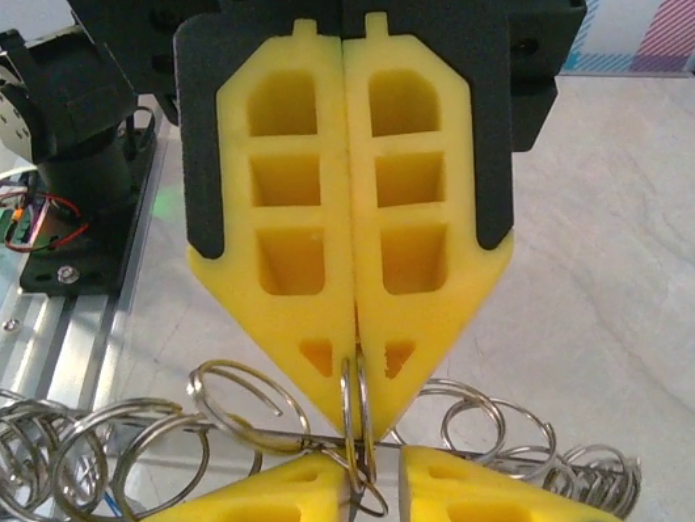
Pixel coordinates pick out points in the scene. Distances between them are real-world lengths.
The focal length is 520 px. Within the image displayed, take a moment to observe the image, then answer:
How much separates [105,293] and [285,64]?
0.349m

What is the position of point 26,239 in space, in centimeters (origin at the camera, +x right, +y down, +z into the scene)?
(-24.6, -1.6, 40.2)

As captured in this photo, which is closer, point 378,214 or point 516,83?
point 378,214

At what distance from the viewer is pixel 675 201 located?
488mm

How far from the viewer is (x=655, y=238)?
452 mm

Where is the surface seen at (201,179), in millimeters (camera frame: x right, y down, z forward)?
(-22, -12, 79)

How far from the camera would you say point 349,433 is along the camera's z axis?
0.256 feet

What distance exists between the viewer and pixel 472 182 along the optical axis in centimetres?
7.8

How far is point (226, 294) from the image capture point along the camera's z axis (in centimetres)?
7.9

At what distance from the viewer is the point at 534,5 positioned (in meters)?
0.108

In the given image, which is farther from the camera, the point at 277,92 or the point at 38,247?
the point at 38,247

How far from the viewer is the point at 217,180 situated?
0.260 feet

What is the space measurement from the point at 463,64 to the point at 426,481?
63mm

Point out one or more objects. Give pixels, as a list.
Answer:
- keyring (357, 415)

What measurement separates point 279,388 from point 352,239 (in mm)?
251

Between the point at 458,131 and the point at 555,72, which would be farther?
the point at 555,72

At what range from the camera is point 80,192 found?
0.400 meters

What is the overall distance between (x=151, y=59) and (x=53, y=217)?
1.185ft
